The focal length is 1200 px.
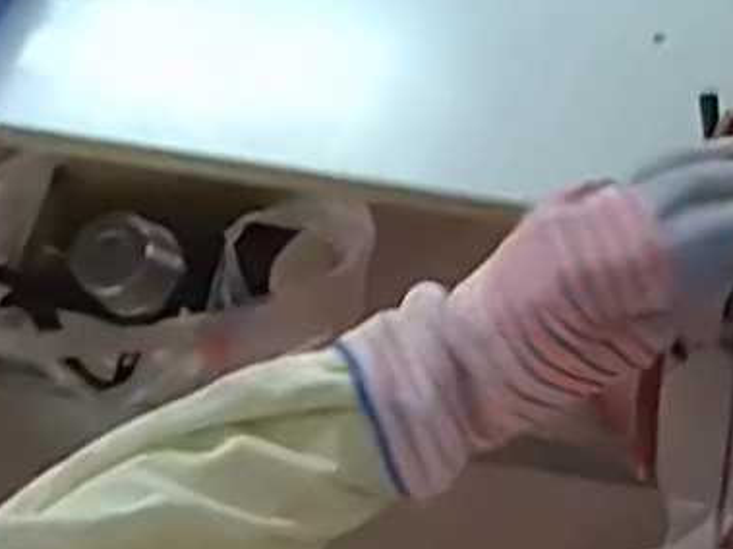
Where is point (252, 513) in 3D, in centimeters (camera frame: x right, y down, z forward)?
(-3.3, 7.2, 38.4)

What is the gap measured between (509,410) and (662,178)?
8.9cm

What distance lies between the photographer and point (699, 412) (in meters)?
0.972

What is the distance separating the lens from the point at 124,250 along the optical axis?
1.054m

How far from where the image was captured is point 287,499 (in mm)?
387

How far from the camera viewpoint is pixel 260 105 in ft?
2.559

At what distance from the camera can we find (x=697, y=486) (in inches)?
38.47

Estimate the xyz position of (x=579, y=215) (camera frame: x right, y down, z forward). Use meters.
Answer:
(0.065, -0.018, 0.361)

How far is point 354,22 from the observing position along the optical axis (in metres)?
0.764

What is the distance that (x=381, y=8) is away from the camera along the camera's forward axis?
75.9cm

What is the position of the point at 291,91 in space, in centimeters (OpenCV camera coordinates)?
(-4.7, -11.7, 77.4)

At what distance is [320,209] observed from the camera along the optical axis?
1.105 m

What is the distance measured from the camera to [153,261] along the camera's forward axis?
1062 millimetres
